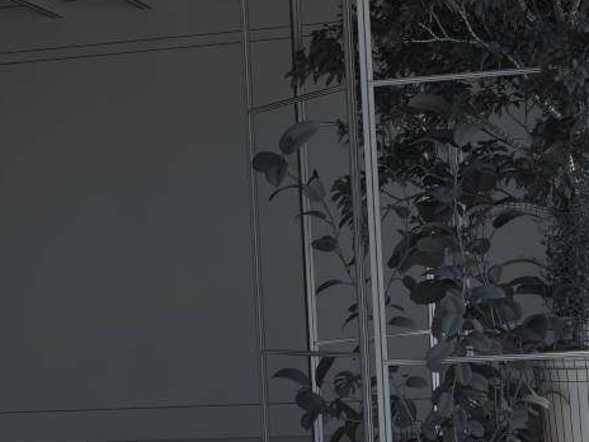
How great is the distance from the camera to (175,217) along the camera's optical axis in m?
11.1

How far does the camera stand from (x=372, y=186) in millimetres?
4507

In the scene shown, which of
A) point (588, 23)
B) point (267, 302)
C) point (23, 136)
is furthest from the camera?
point (23, 136)

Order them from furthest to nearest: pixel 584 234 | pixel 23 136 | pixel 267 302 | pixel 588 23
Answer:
pixel 23 136 → pixel 267 302 → pixel 584 234 → pixel 588 23

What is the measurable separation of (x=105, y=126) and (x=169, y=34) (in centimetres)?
109

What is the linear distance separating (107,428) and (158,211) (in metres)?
2.17

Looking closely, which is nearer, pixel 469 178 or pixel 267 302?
pixel 469 178

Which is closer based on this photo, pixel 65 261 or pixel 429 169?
pixel 429 169

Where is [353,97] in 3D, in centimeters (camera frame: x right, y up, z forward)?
(24, 50, 457)

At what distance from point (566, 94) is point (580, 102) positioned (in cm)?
16

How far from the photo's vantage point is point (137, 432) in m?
11.1

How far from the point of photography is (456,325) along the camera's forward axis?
421 cm

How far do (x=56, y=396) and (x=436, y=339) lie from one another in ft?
20.6

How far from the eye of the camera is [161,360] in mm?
11066

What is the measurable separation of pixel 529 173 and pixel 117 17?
24.5ft

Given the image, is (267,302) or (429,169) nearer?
(429,169)

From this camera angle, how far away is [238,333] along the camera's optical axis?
10.9 metres

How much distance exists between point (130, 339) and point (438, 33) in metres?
6.61

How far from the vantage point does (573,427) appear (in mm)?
4955

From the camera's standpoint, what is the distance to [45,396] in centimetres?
1141

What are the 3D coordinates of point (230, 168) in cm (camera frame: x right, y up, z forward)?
(-60, 50, 1093)

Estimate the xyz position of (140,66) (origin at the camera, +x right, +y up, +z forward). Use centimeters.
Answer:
(-148, 149, 1124)

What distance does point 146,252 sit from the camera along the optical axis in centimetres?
1115
